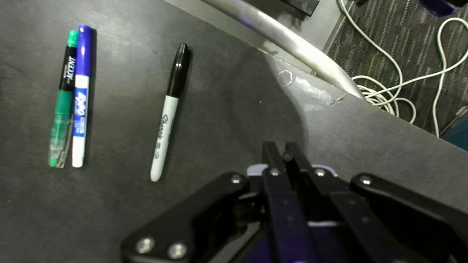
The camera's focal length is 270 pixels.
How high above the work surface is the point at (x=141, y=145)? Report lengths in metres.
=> 0.000 m
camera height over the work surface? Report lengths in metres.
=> 0.264 m
